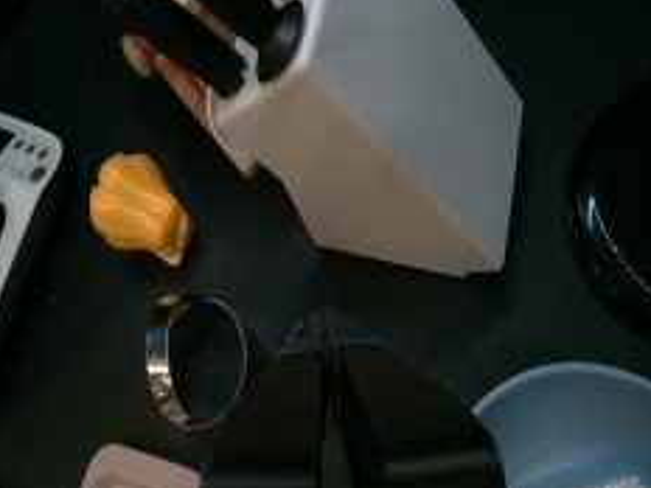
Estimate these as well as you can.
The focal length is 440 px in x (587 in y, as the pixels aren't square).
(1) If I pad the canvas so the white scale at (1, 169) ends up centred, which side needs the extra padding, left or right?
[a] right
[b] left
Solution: b
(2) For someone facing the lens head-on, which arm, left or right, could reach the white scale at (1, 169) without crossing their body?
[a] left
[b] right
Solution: b
